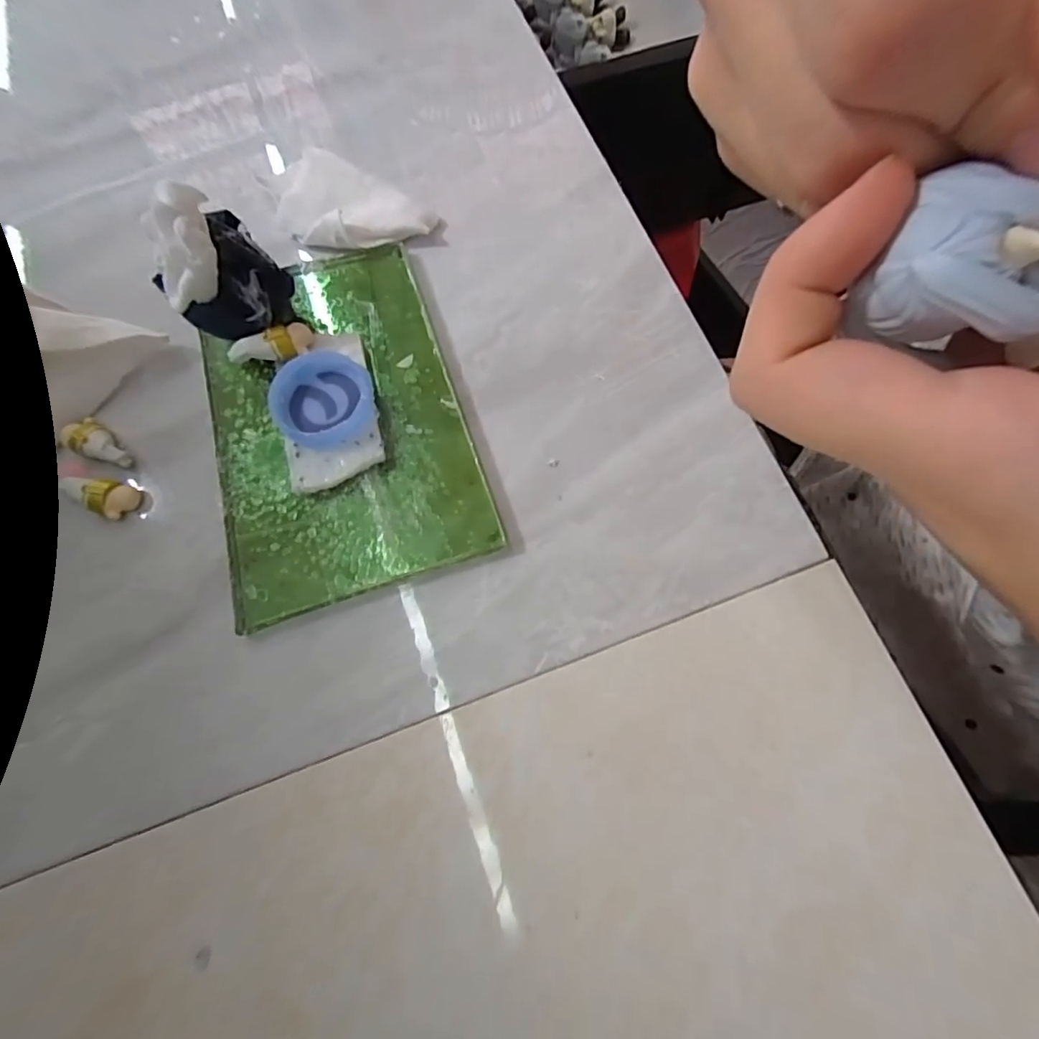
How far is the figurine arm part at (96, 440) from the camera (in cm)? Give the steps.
Endpoints: (60, 431), (134, 461)
Real size ≈ 2.2 cm
Size in pixels = √((134 - 60)² + (461 - 431)²) = 80 px
Focal length ≈ 500 px
Distance = focal length × real size / size in pixels = 500 × 2.2 / 80 = 13.8 cm
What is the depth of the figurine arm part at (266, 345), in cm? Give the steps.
Endpoints: (228, 357), (315, 334)
Real size ≈ 2.4 cm
Size in pixels = √((315 - 228)² + (357 - 334)²) = 90 px
Distance = focal length × real size / size in pixels = 500 × 2.4 / 90 = 13.3 cm
